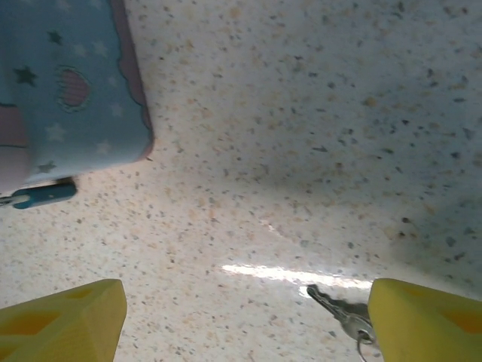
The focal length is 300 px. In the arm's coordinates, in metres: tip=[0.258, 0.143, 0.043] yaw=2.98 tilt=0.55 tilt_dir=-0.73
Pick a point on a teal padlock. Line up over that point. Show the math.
Teal padlock: pixel (38, 197)
Spot straight below the gripper: (284, 252)
Offset right in the image ≈ -0.136 m
Offset up in the image ≈ 0.016 m
Image right, in the arm's axes = (cos(yaw), sin(yaw)) = (cos(2.98), sin(2.98)) = (-0.987, 0.161)
Image up, in the arm's axes = (-sin(yaw), cos(yaw)) = (-0.161, -0.987)
Move = offset right × image right + offset up × image up = -0.136 × (-0.987, 0.161) + 0.016 × (-0.161, -0.987) = (0.132, -0.038) m
Goal = tip + move = (0.258, 0.143) + (0.132, -0.038) = (0.390, 0.105) m
Length of the move = √(0.132² + (-0.038)²) = 0.137 m
Already lined up (within 0.02 m)? 0.137 ≥ 0.02, so no
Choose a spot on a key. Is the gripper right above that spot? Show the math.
Key: pixel (343, 312)
Spot straight below the gripper: (284, 252)
Offset right in the image ≈ 0.025 m
Offset up in the image ≈ -0.021 m
Image right, in the arm's axes = (cos(yaw), sin(yaw)) = (cos(2.98), sin(2.98)) = (-0.987, 0.161)
Image up, in the arm's axes = (-sin(yaw), cos(yaw)) = (-0.161, -0.987)
Move = offset right × image right + offset up × image up = 0.025 × (-0.987, 0.161) + (-0.021) × (-0.161, -0.987) = (-0.021, 0.025) m
Goal = tip + move = (0.258, 0.143) + (-0.021, 0.025) = (0.237, 0.168) m
Length of the move = √((-0.021)² + 0.025²) = 0.033 m
Lined up (within 0.02 m)? 0.033 ≥ 0.02, so no
